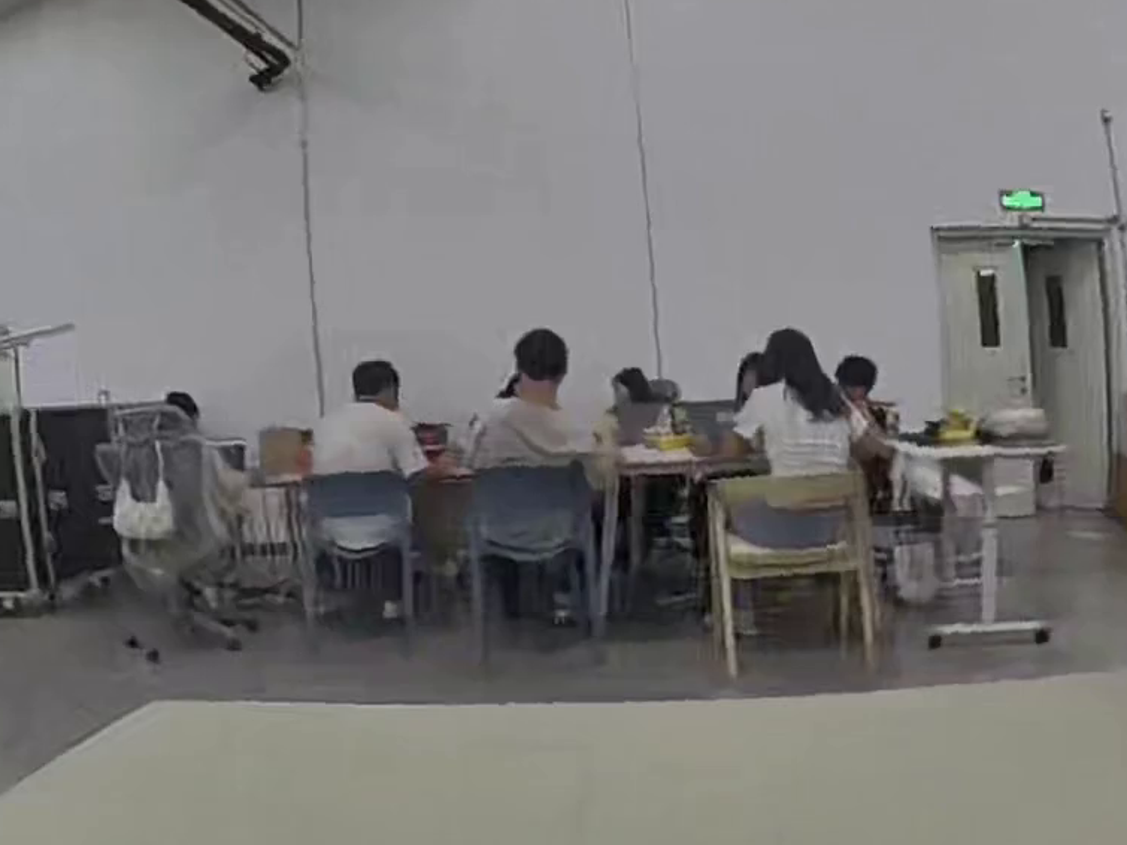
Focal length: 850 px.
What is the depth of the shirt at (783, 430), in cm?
303.9
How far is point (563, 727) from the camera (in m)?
1.308
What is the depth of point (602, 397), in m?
5.986
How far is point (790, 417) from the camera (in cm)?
289.9
